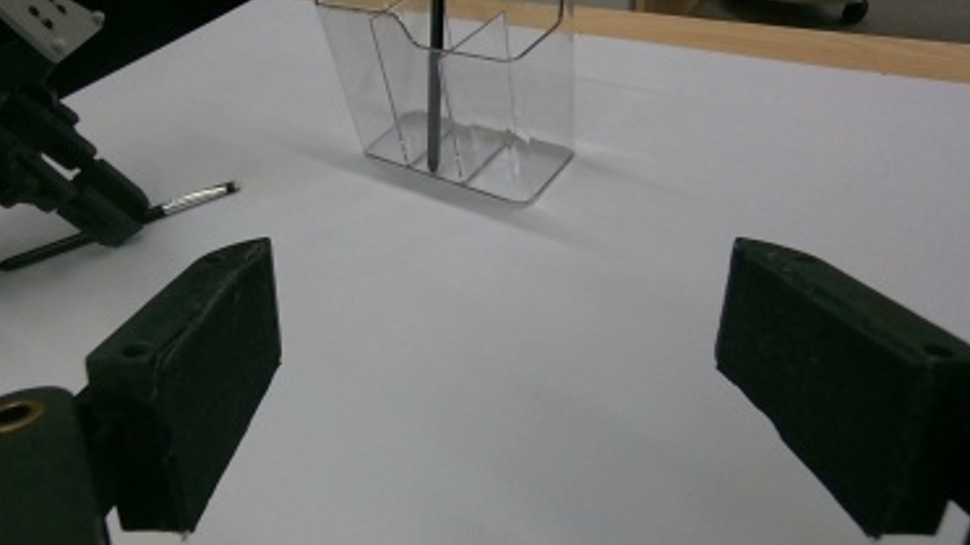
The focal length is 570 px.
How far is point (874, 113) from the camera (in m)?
0.317
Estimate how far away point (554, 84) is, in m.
0.281
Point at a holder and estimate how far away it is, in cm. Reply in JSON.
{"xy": [509, 63], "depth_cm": 25.0}
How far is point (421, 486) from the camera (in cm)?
20.4
